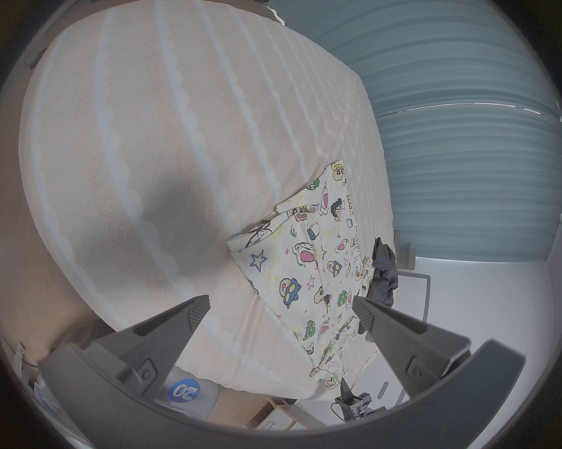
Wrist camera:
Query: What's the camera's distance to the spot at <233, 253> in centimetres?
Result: 15.3
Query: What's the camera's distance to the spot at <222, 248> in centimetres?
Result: 15.4
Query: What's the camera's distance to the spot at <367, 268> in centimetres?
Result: 49.2
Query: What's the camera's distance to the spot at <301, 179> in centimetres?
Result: 24.5
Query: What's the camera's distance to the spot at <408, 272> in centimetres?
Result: 145.3
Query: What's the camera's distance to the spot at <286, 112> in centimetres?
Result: 22.2
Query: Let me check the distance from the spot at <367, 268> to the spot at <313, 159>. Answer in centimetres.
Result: 43.7
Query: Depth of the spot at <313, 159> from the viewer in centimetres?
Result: 27.3
